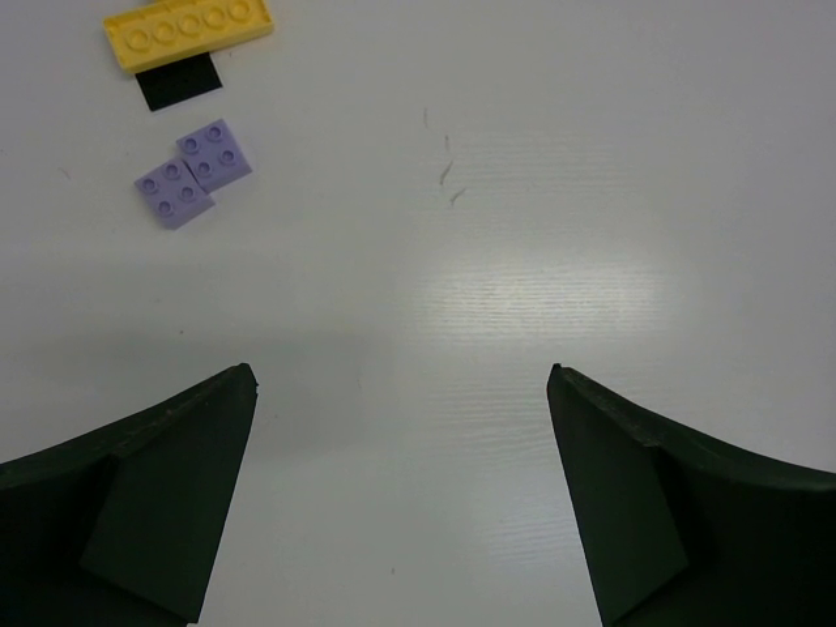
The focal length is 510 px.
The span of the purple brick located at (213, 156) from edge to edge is 0.030 m.
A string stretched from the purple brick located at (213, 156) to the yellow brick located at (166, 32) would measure 0.083 m.
